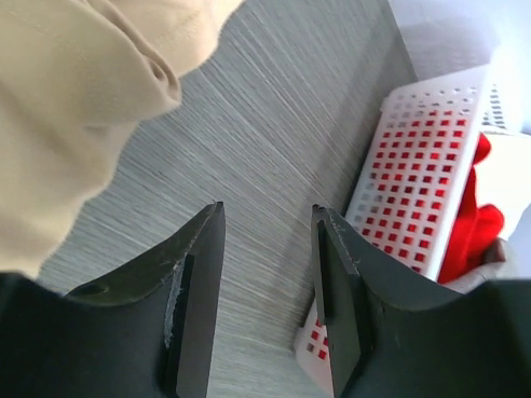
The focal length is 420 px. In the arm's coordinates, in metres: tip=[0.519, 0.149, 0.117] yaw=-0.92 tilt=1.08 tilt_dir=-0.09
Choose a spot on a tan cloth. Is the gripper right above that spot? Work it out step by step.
Tan cloth: pixel (66, 11)
Where the gripper would land: (117, 181)
Offset right in the picture ≈ -0.041 m
Offset up in the picture ≈ 0.070 m
Picture right, in the arm's axes = (cos(yaw), sin(yaw)) = (cos(-0.92), sin(-0.92)) = (0.606, -0.796)
Picture up, in the arm's axes = (-sin(yaw), cos(yaw)) = (0.796, 0.606)
Move = offset right × picture right + offset up × picture up = -0.041 × (0.606, -0.796) + 0.070 × (0.796, 0.606) = (0.031, 0.075) m
Goal = tip + move = (0.519, 0.149) + (0.031, 0.075) = (0.550, 0.224) m
Distance to move = √(0.031² + 0.075²) = 0.081 m
Lined up (within 0.02 m)? 0.081 ≥ 0.02, so no
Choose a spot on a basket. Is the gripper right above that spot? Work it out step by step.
Basket: pixel (411, 182)
Where the gripper would land: (117, 181)
Offset right in the picture ≈ 0.224 m
Offset up in the picture ≈ -0.027 m
Picture right, in the arm's axes = (cos(yaw), sin(yaw)) = (cos(-0.92), sin(-0.92)) = (0.606, -0.796)
Picture up, in the arm's axes = (-sin(yaw), cos(yaw)) = (0.796, 0.606)
Move = offset right × picture right + offset up × picture up = 0.224 × (0.606, -0.796) + (-0.027) × (0.796, 0.606) = (0.114, -0.195) m
Goal = tip + move = (0.519, 0.149) + (0.114, -0.195) = (0.633, -0.046) m
Distance to move = √(0.114² + (-0.195)²) = 0.226 m
Lined up (within 0.02 m)? 0.226 ≥ 0.02, so no
